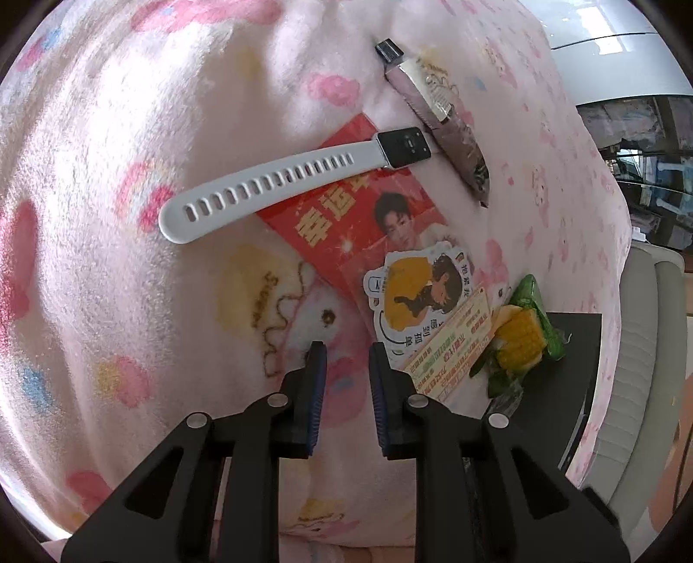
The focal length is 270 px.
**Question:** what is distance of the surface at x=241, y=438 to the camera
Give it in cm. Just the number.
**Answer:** 6.1

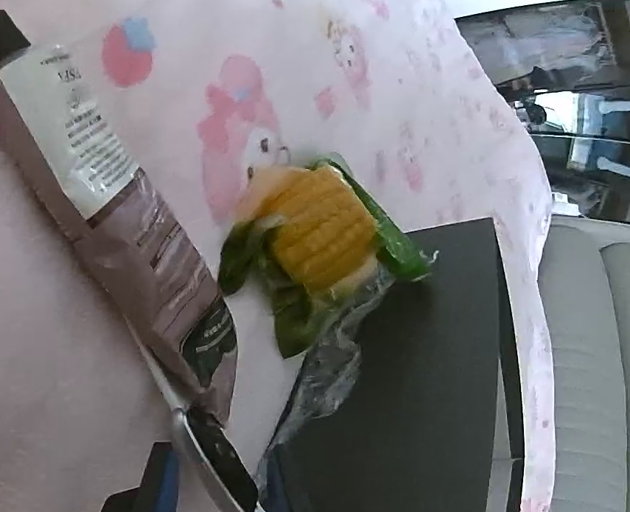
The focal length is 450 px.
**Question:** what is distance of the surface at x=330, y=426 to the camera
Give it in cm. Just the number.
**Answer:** 19.7

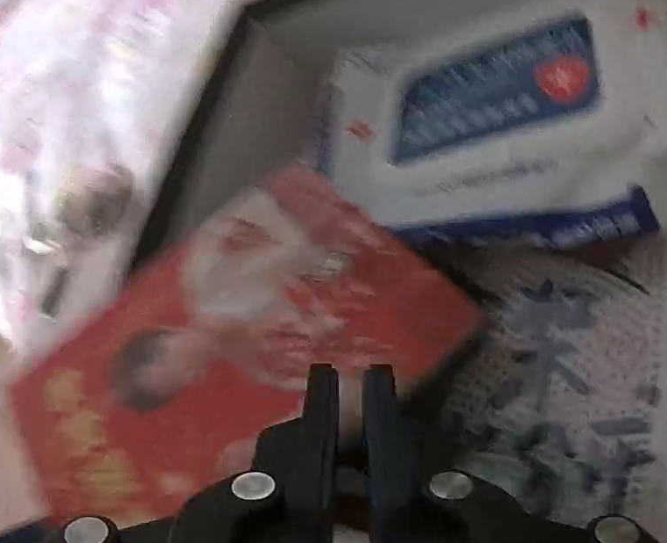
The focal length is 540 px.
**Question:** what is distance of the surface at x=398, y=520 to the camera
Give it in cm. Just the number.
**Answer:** 7.3

